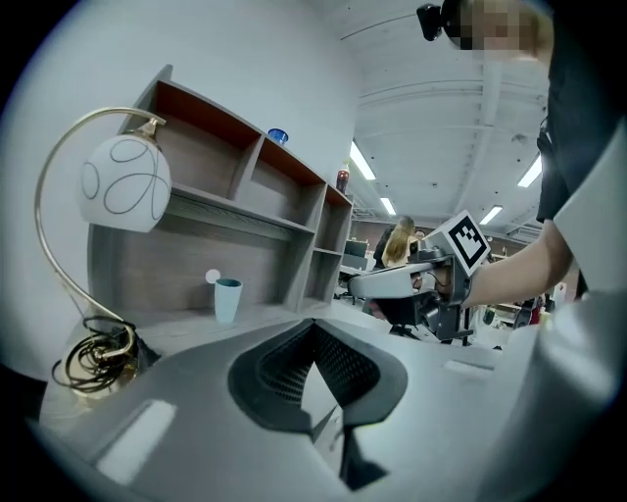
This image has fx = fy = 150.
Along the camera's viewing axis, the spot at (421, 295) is 7.0 inches out.
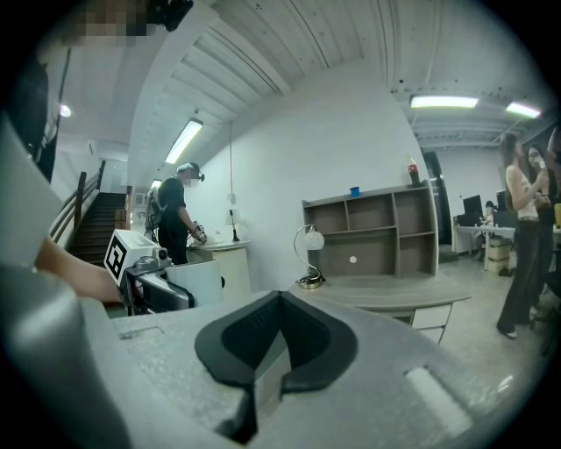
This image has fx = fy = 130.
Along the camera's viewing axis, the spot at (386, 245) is 31.1 inches out.
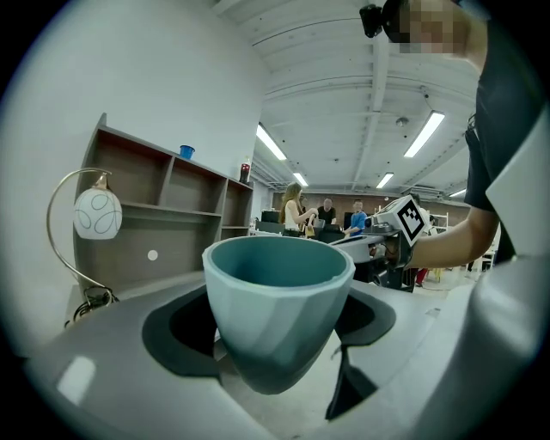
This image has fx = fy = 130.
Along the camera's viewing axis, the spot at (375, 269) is 7.6 inches out.
